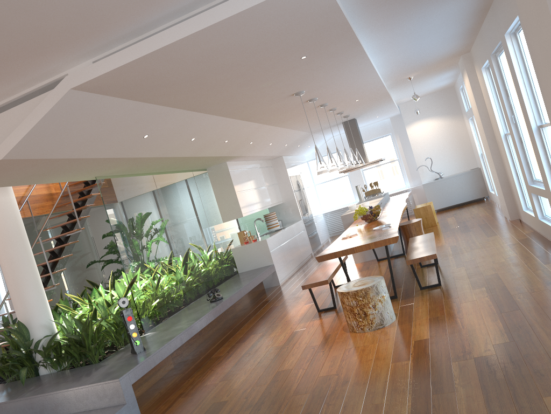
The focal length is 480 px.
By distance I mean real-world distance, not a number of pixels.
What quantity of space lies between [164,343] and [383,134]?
9059 millimetres

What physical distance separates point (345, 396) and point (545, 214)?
4.08 m

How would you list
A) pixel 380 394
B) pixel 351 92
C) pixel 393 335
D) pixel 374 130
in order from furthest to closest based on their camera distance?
pixel 374 130
pixel 351 92
pixel 393 335
pixel 380 394

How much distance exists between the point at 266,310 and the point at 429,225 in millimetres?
4348

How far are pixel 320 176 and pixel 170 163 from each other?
720cm

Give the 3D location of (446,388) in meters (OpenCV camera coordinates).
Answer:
(1.05, 1.11, 2.92)

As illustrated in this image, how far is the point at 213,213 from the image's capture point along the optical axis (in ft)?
26.4

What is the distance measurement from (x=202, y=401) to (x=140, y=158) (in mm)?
2620

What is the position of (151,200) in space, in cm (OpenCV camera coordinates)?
(-167, -8, 641)

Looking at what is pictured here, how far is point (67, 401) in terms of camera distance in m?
4.15

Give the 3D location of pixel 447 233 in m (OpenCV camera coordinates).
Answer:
(2.91, 0.45, 8.08)

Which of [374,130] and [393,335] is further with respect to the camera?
[374,130]

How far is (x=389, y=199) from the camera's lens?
32.7ft

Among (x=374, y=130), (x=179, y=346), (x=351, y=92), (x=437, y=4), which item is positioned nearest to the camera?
(x=437, y=4)

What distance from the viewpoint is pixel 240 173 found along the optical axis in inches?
339

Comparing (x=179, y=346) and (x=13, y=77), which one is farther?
(x=179, y=346)

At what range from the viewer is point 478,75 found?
7.25 meters

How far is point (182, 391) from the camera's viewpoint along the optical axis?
431cm

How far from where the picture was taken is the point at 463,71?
7853mm

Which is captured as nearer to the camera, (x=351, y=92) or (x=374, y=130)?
(x=351, y=92)

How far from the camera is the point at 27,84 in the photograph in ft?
11.1

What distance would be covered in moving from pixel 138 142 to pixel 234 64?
1.49m

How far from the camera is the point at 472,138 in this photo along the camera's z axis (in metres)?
10.6
